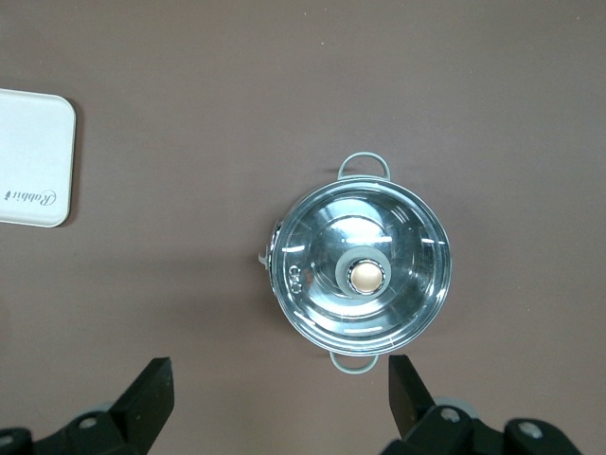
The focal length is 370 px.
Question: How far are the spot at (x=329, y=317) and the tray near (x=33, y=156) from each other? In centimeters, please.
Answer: 55.5 centimeters.

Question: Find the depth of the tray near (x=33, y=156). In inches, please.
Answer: 23.9 inches.

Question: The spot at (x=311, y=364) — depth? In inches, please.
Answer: 24.7 inches.

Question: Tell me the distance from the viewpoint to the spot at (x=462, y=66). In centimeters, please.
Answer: 59.3 centimeters.

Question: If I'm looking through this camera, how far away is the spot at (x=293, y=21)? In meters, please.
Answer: 0.594 meters.

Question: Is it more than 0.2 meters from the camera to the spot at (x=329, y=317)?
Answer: Yes.

